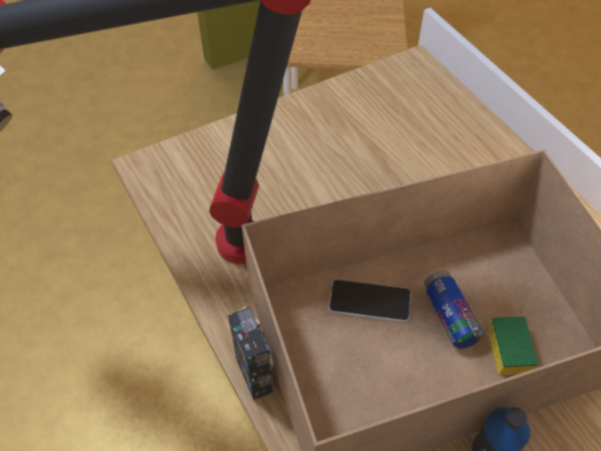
Measured from the camera, the box located at (x=251, y=353) is 1.02 metres away.
The camera sees the phone located at (x=369, y=301) at a depth of 1.26 metres.
The camera depth at the surface at (x=129, y=72) is 2.80 metres.
The distance between the lens and the sponge located at (x=512, y=345) is 1.17 metres.
The distance from the phone located at (x=369, y=301) to the surface at (x=189, y=432) is 0.87 metres.
From the look of it, the surface at (x=135, y=418) is 1.88 metres from the camera.
The depth of the surface at (x=489, y=153) is 1.52 metres.
When the surface at (x=189, y=432) and the surface at (x=82, y=27) are compared by distance to the camera, the closer is the surface at (x=82, y=27).
